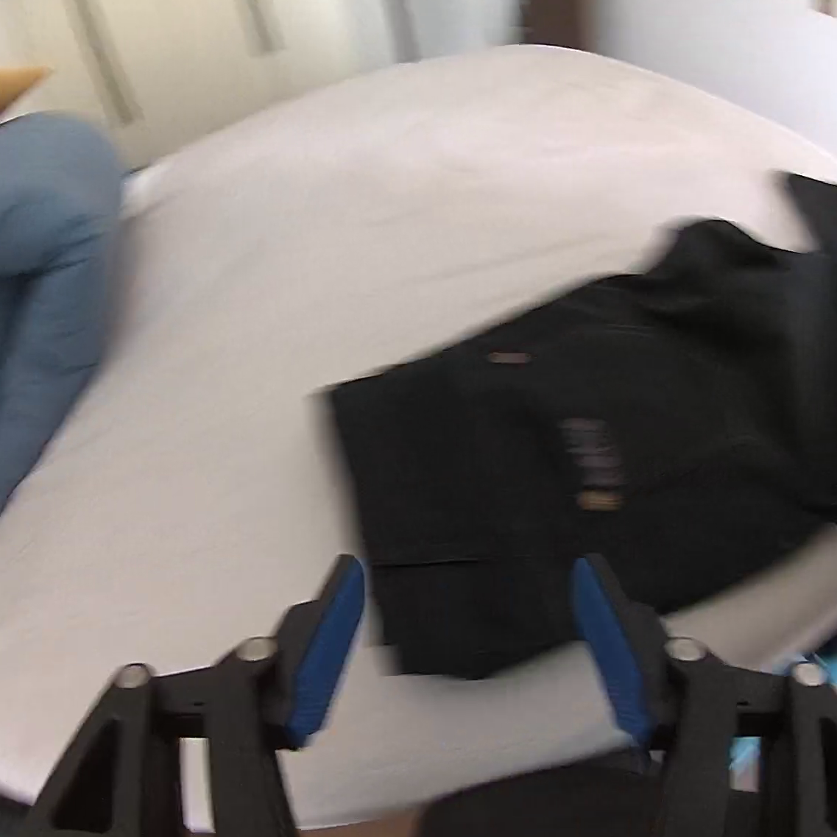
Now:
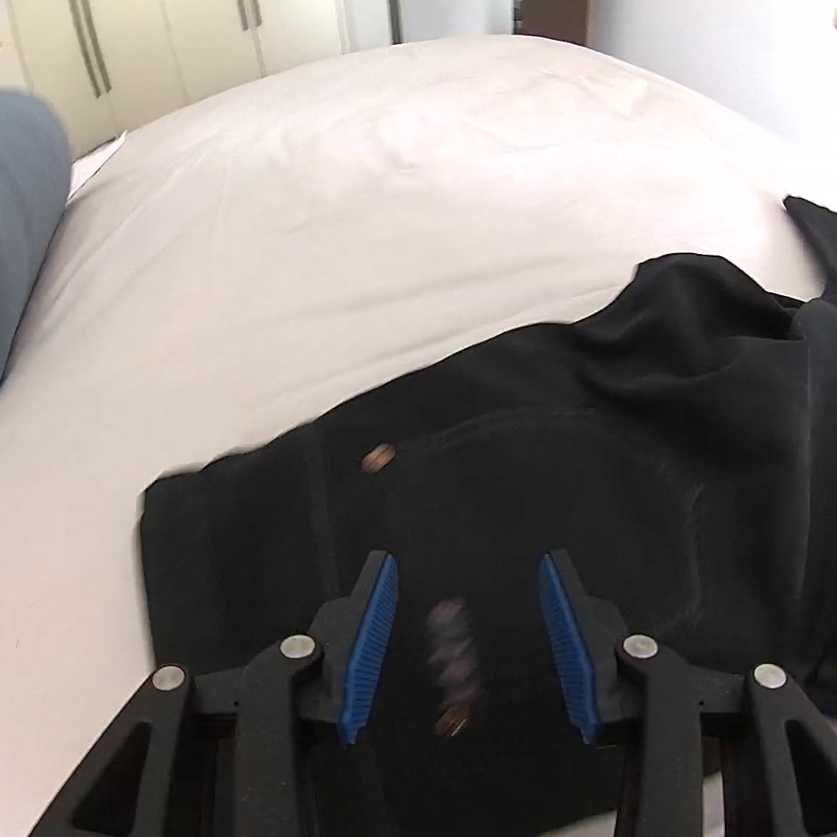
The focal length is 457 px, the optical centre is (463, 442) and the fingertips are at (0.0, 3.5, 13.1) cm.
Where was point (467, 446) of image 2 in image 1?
[569, 347]
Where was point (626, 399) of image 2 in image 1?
[671, 316]
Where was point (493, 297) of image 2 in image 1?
[559, 262]
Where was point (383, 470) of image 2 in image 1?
[524, 365]
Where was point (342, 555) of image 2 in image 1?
[499, 418]
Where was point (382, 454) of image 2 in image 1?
[512, 355]
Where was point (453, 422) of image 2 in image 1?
[556, 334]
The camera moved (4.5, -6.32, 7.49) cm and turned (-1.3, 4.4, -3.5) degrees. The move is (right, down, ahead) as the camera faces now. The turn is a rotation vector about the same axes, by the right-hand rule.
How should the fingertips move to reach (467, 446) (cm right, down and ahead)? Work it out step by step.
Match in image 1: (569, 347)
Lens distortion: small
Corrected for the turn = (569, 347) rotated by (1.3, -4.4, 3.5) degrees = (539, 343)
Shift in y = 343 − 446 = -103 px
Pixels from centre = 343 − 442 = -99 px
Depth = (focal length × move down − pixels from centre × move ahead) / shift = (457 × (-6.32) − (-99) × 7.49) / (-103) = (-2888.24 − (-741.51)) / (-103) = -2146.73 / (-103) = 20.8 cm
Right of the camera = (x − centre x) × depth / focal length = (467 − 463) × 20.8 / 457 = 0.2 cm
Down from the camera = (y − centre y) × depth / focal length = (446 − 442) × 20.8 / 457 = 0.2 cm
From the fingertips = (right, down, depth) − fingertips = (0.2, 0.2, 20.8) − (0.0, 3.5, 13.1) = (0.2, -3.3, 7.7) cm
Between the fingers? no
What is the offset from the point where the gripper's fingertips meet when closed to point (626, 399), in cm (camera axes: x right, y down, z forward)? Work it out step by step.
Match in image 1: (671, 316)
Lens distortion: too large to triangulate
Estimated depth ≈ 20.6 cm
Right of the camera ≈ 7.8 cm
Down from the camera ≈ -2.1 cm
From the fingertips = (right, down, depth) − fingertips = (7.8, -2.1, 20.6) − (0.0, 3.5, 13.1) = (7.8, -5.6, 7.5) cm
Between the fingers? no
